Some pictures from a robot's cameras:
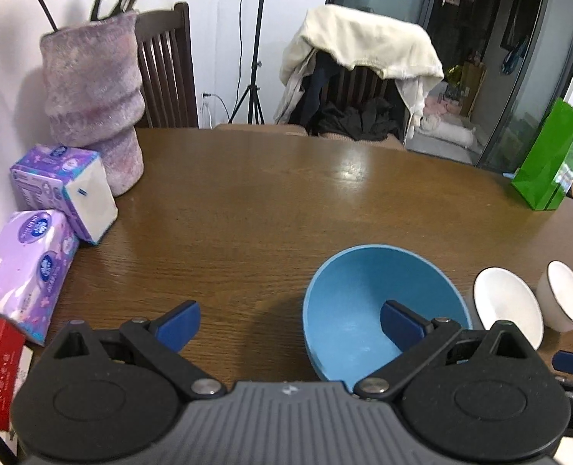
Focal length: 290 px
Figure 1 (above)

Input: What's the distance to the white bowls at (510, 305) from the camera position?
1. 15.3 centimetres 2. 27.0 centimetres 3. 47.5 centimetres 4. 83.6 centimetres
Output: 2.
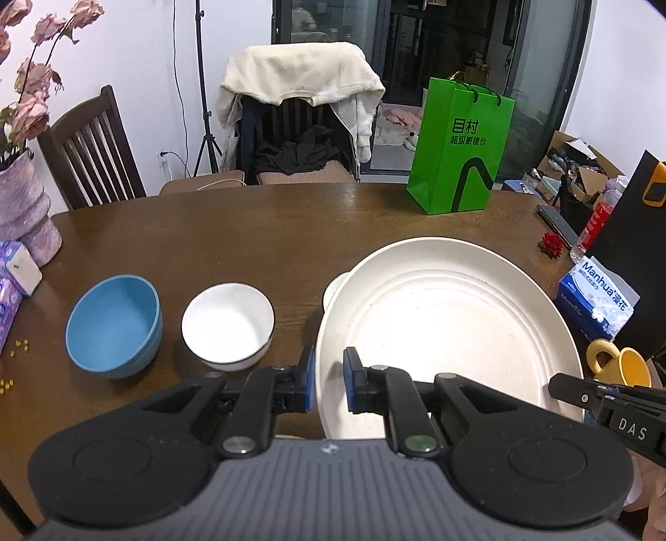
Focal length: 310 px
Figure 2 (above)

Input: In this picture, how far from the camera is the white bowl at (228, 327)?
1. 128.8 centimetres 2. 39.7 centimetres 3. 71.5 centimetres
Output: 2.
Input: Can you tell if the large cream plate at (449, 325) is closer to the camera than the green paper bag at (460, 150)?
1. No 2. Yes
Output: 2.
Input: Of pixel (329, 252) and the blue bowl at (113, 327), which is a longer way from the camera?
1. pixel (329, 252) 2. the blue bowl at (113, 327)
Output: 1.
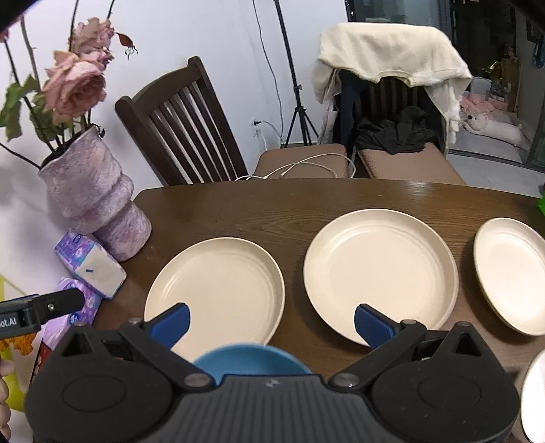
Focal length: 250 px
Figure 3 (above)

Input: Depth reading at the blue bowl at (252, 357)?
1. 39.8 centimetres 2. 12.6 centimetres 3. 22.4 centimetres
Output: 3.
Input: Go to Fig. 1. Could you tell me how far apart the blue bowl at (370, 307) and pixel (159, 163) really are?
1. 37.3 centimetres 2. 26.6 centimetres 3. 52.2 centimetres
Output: 1.
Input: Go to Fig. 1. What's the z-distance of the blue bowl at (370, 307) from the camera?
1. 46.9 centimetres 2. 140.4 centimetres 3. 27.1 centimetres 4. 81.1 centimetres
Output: 3.
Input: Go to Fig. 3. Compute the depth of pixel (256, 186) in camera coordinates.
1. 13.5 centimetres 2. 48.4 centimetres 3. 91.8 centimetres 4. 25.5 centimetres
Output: 2.
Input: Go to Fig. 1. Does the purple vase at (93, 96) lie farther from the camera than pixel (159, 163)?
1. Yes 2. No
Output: 2.
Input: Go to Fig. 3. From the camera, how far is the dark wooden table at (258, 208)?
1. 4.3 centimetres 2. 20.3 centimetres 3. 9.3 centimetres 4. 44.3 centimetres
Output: 4.
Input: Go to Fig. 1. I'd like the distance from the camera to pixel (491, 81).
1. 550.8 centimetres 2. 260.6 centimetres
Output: 2.
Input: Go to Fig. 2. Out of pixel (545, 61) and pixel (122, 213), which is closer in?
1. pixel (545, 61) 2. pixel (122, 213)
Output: 2.
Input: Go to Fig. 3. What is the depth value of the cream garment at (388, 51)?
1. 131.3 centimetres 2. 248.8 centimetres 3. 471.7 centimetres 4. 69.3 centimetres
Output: 4.
